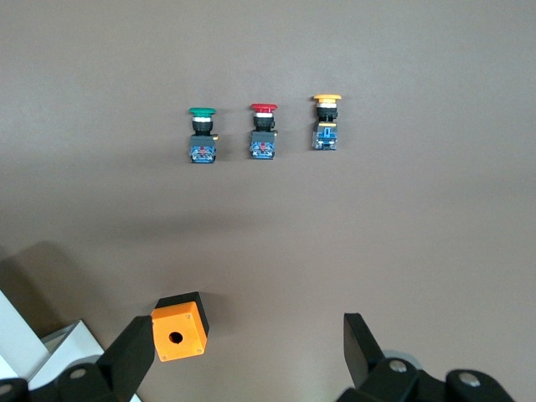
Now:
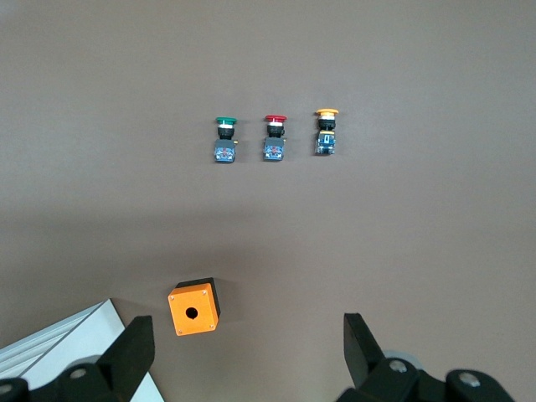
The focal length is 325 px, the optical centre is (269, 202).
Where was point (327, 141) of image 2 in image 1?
[327, 135]
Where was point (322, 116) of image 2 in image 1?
[320, 104]
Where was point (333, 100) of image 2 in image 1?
[334, 81]
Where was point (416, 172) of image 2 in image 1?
[431, 166]
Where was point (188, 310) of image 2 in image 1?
[171, 334]
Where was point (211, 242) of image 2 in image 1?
[193, 254]
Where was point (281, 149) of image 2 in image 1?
[272, 145]
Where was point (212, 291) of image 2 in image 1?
[198, 310]
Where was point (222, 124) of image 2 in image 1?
[197, 117]
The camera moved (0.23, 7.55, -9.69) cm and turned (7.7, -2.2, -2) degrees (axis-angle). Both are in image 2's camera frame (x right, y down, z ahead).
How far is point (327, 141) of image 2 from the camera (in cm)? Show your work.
Same point in image 1: (327, 135)
Lens distortion: small
Without the rotation = (327, 135) rotated by (-7.7, 2.2, 2) degrees = (340, 181)
Shift in y = 181 - 141 = 40 px
Pixels from centre = 181 - 202 = -21 px
Depth = (focal length * move down - pixels from centre * move ahead) / shift = (325 * 7.55 - (-21) * (-9.69)) / 40 = (2453.75 - 203.49) / 40 = 2250.26 / 40 = 56.3 cm
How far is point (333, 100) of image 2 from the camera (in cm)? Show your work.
Same point in image 1: (334, 81)
Lens distortion: small
Without the rotation = (334, 81) rotated by (-7.7, 2.2, 2) degrees = (348, 130)
Shift in y = 130 - 100 = 30 px
Pixels from centre = 130 - 202 = -72 px
Depth = (focal length * move down - pixels from centre * move ahead) / shift = (325 * 7.55 - (-72) * (-9.69)) / 30 = (2453.75 - 697.68) / 30 = 1756.07 / 30 = 58.5 cm
